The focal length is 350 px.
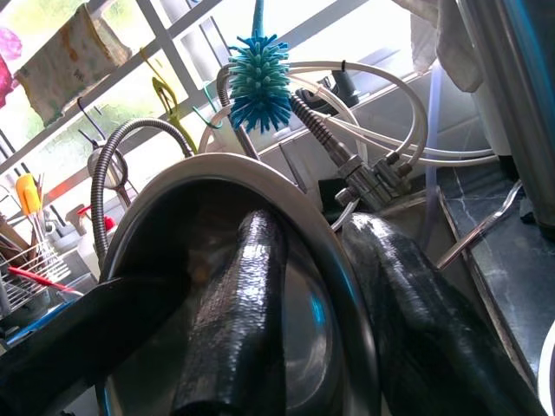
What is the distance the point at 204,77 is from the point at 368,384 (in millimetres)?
574

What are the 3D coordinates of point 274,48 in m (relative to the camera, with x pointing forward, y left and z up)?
(0.319, 0.002, 0.150)

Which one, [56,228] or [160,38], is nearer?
[160,38]

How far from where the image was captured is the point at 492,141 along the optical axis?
0.342 meters

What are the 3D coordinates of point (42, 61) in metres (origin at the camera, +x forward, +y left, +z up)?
(0.604, 0.413, 0.263)

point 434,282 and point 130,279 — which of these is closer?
point 434,282

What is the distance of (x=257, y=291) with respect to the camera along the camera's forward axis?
2.49 inches

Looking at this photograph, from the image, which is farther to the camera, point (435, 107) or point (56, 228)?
point (56, 228)

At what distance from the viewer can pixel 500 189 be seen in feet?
1.129

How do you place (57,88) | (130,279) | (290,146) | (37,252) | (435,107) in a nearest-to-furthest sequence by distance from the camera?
(130,279) → (435,107) → (290,146) → (57,88) → (37,252)

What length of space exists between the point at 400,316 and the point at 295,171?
44.2cm

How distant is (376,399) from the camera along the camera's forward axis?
7.2cm

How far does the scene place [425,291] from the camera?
0.206 feet

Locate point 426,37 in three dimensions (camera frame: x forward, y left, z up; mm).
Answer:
(389, -170, 197)

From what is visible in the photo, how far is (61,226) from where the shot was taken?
2.436 feet

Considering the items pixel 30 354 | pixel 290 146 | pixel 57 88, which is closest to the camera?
pixel 30 354

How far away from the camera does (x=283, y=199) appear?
0.095 metres

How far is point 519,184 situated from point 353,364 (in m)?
0.320

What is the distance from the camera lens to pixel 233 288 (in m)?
0.064

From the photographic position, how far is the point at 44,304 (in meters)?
0.696

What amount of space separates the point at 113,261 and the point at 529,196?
0.275 metres

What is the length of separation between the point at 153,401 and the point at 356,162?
24.3 cm

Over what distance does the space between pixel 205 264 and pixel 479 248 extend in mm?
230
